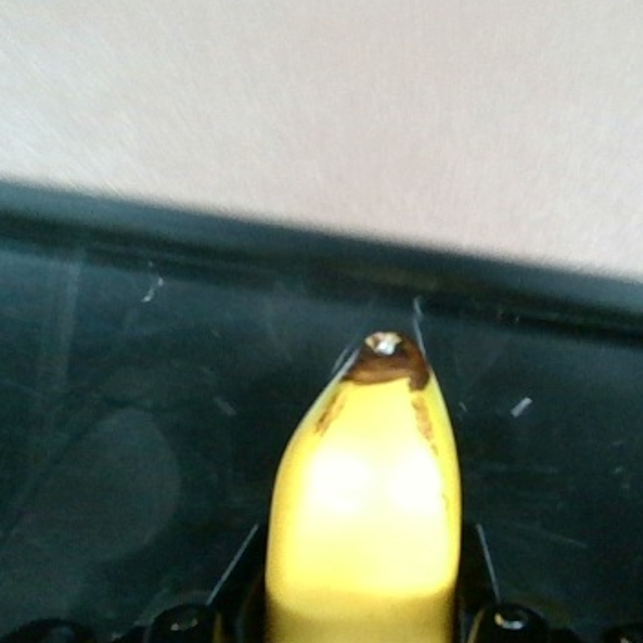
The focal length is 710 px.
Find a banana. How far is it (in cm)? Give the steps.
Location: (364, 512)
Opposite edges: (268, 539), (458, 545)
Size in pixels = sqrt((458 - 268)^2 + (545 - 539)^2) = 190 px
Physical size: about 3.5 cm
Distance from the camera = focal length * physical size / size in pixels = 710 * 3.5 / 190 = 13.1 cm
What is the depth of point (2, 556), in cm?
18.7
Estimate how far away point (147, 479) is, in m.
0.185
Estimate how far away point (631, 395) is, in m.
0.185
